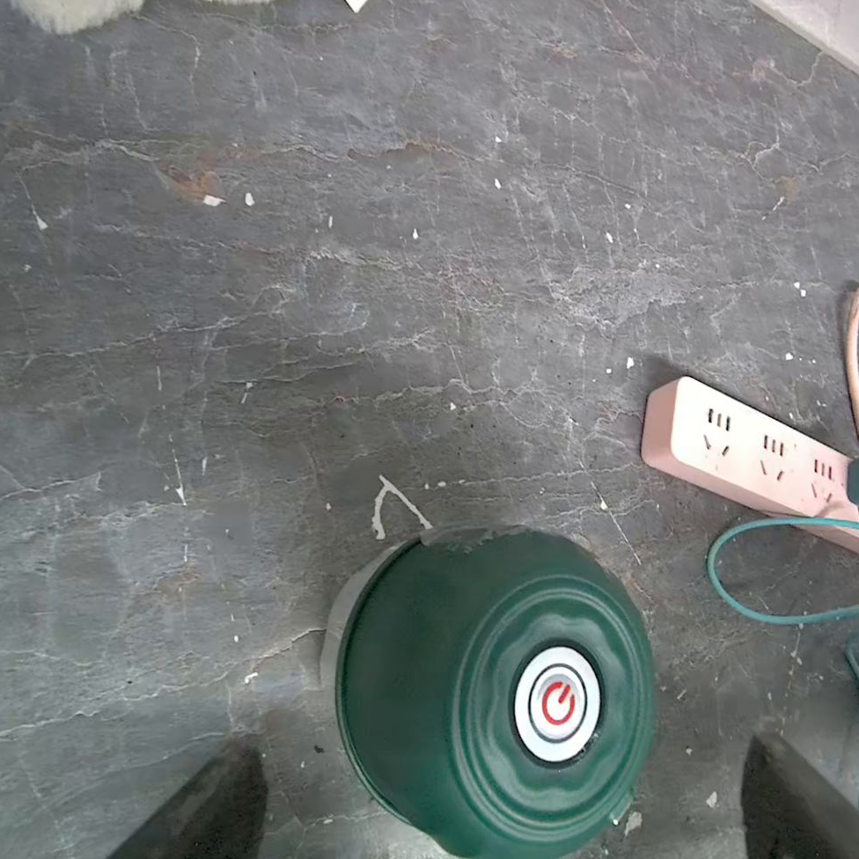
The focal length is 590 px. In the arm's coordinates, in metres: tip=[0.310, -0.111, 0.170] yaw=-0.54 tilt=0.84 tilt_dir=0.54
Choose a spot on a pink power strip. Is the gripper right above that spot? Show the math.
Pink power strip: at (712, 443)
Spot straight below the gripper: (392, 718)
Offset right in the image ≈ 0.187 m
Offset up in the image ≈ 0.102 m
Image right, in the arm's axes = (cos(yaw), sin(yaw)) = (cos(-0.54), sin(-0.54)) = (0.858, -0.514)
Image up, in the arm's axes = (-sin(yaw), cos(yaw)) = (0.514, 0.858)
Move = offset right × image right + offset up × image up = 0.187 × (0.858, -0.514) + 0.102 × (0.514, 0.858) = (0.213, -0.009) m
Goal = tip + move = (0.310, -0.111) + (0.213, -0.009) = (0.523, -0.120) m
Length of the move = √(0.213² + (-0.009)²) = 0.213 m
Lined up (within 0.02 m)? 0.213 ≥ 0.02, so no
